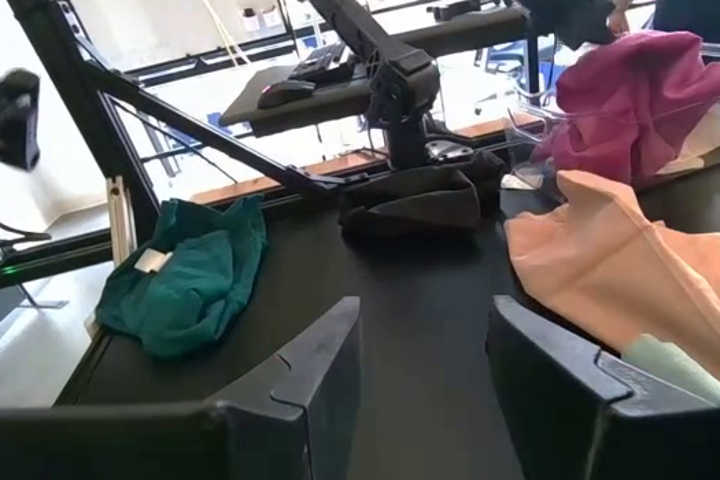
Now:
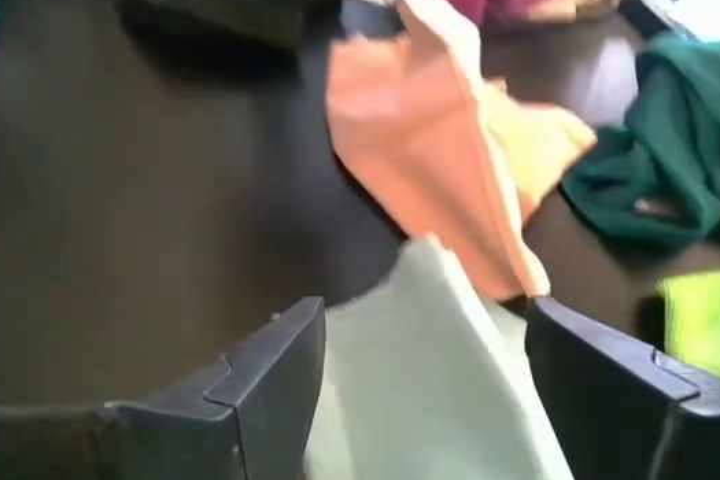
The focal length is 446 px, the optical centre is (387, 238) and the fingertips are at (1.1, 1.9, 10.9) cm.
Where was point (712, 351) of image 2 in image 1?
out of view
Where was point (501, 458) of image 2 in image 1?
out of view
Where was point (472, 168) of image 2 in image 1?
[665, 278]
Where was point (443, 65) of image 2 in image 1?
[612, 209]
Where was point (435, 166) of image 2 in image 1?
[628, 284]
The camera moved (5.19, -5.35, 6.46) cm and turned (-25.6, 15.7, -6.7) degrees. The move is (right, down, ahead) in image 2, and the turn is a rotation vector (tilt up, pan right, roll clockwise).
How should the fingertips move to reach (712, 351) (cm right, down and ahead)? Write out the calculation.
In image 1: out of view, so can't triangulate
Depth ≈ 22.1 cm
Right of the camera ≈ 16.3 cm
Down from the camera ≈ 5.7 cm
From the fingertips = (right, down, depth) − fingertips = (16.3, 5.7, 22.1) − (1.1, 1.9, 10.9) = (15.2, 3.8, 11.2) cm
Between the fingers? no
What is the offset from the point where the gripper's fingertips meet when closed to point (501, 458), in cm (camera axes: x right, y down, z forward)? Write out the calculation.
In image 1: out of view, so can't triangulate
Depth ≈ 16.9 cm
Right of the camera = (x − centre x) × depth / focal length = (501 − 387) × 16.9 / 446 = 4.3 cm
Down from the camera = (y − centre y) × depth / focal length = (458 − 238) × 16.9 / 446 = 8.3 cm
From the fingertips = (right, down, depth) − fingertips = (4.3, 8.3, 16.9) − (1.1, 1.9, 10.9) = (3.2, 6.4, 6.0) cm
Between the fingers? no
